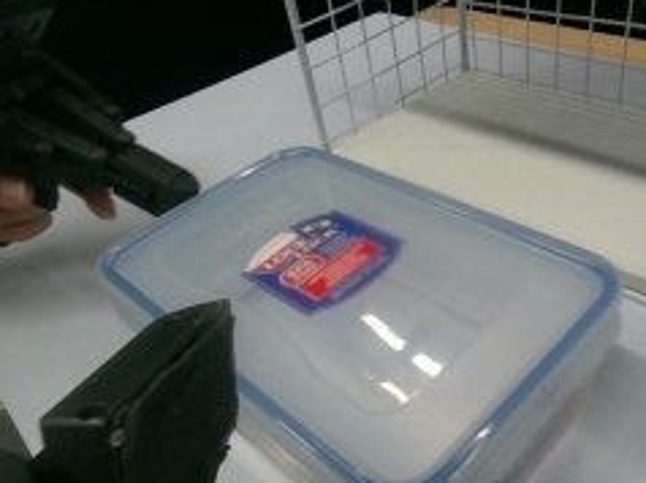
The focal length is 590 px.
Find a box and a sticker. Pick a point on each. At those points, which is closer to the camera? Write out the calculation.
Box: at (427, 326), depth ≈ 20.5 cm
Sticker: at (327, 256), depth ≈ 23.8 cm
Comparison: 20.5 < 23.8
Closer: box
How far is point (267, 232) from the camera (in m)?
0.256
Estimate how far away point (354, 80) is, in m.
0.524
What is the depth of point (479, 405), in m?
0.180
